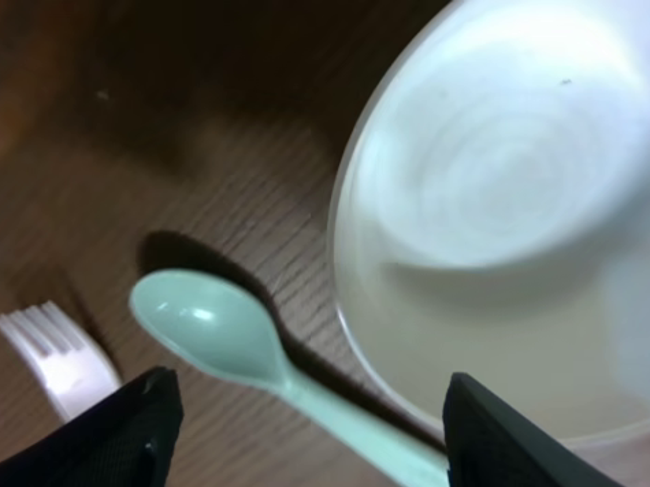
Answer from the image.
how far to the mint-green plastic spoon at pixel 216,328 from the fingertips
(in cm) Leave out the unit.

5.9

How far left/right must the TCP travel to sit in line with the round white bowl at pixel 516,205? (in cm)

6.6 right

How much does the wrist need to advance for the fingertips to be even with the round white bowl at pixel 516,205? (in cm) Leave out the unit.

6.0

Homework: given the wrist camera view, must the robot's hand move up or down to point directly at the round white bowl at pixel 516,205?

up

